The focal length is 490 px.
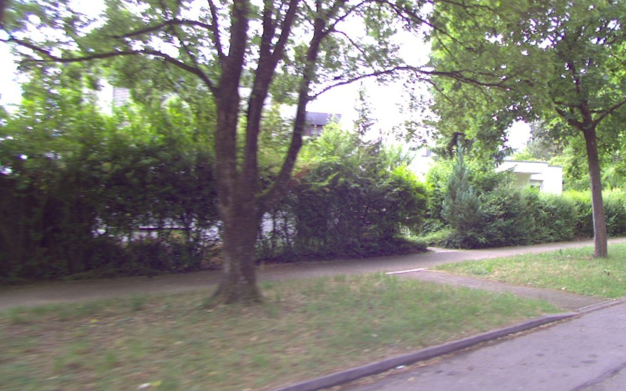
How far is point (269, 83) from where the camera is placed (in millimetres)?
5898

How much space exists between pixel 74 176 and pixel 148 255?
2.38 m

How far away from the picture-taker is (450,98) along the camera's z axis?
9137 millimetres

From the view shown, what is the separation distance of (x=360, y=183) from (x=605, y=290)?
23.1 feet

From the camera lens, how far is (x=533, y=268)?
9.84 meters

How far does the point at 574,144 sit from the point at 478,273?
638cm

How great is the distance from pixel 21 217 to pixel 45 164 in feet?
3.29

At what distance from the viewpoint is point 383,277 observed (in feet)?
28.6

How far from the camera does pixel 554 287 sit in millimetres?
8515

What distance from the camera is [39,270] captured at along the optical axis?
937 cm

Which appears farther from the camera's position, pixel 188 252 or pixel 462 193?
pixel 462 193

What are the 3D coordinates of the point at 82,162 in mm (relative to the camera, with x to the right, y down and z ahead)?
(-4246, -581, 9503)

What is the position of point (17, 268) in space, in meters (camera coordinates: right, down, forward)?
(-5.23, 1.25, 9.20)

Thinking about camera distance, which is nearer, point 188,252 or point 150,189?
point 150,189

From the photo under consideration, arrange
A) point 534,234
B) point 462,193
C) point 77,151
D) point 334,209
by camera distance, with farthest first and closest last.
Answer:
point 534,234 > point 462,193 > point 334,209 > point 77,151

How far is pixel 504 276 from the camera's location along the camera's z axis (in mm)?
9524

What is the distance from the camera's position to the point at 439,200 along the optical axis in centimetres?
1863

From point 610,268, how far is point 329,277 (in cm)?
573

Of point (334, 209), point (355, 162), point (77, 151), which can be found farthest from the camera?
point (355, 162)

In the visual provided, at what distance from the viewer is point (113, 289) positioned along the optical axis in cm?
843

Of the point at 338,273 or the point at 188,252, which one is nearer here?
the point at 338,273

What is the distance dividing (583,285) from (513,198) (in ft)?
32.5

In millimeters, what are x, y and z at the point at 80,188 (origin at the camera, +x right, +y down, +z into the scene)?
(-4332, -134, 9626)
